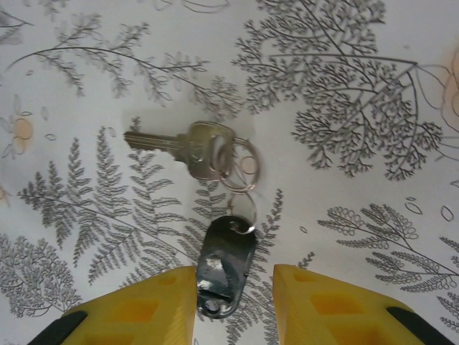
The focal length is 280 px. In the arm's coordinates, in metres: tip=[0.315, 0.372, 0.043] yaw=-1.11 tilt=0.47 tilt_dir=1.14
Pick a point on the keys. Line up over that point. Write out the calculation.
Keys: pixel (179, 146)
Going straight down, the gripper lands at: (250, 255)
Error right in the image ≈ -0.033 m
Error up in the image ≈ 0.044 m
Image right, in the arm's axes = (cos(yaw), sin(yaw)) = (cos(-1.11), sin(-1.11)) = (0.445, -0.896)
Image up, in the arm's axes = (-sin(yaw), cos(yaw)) = (0.896, 0.445)
Move = error right · image right + error up · image up = -0.033 · (0.445, -0.896) + 0.044 · (0.896, 0.445) = (0.025, 0.049) m
Target = tip + move = (0.315, 0.372) + (0.025, 0.049) = (0.340, 0.421) m
Distance to move = √(0.025² + 0.049²) = 0.055 m
Lined up before moving (within 0.02 m)? 0.055 ≥ 0.02, so no
